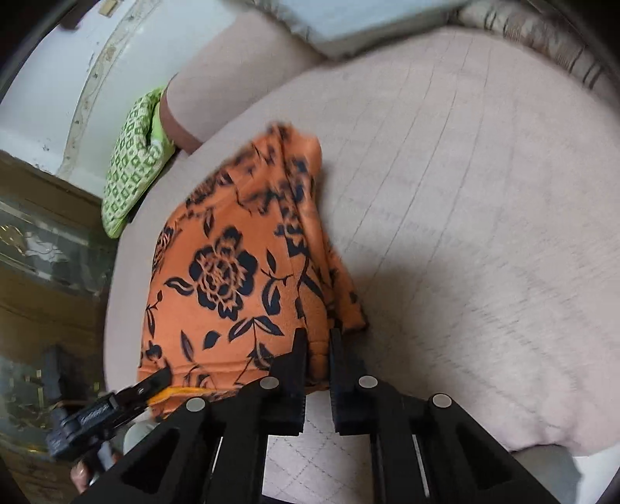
Input: Which is further off, the spot at (383, 173) or the spot at (381, 291)?
Output: The spot at (383, 173)
Input: Which is further off, the spot at (324, 119) or the spot at (386, 116)?
Output: The spot at (324, 119)
Input: Which is further off, the spot at (377, 158) or the spot at (299, 126)?
Output: The spot at (299, 126)
Input: How far back from the lens is the spot at (213, 98) (meters)?
Output: 0.505 metres
Input: I'm wondering how far the spot at (324, 119) is from the spot at (213, 98). (in meters)
Output: 0.452 metres
Input: Length of the straight line joining the spot at (383, 173) and the spot at (299, 126) (meters)?
Output: 0.175 metres
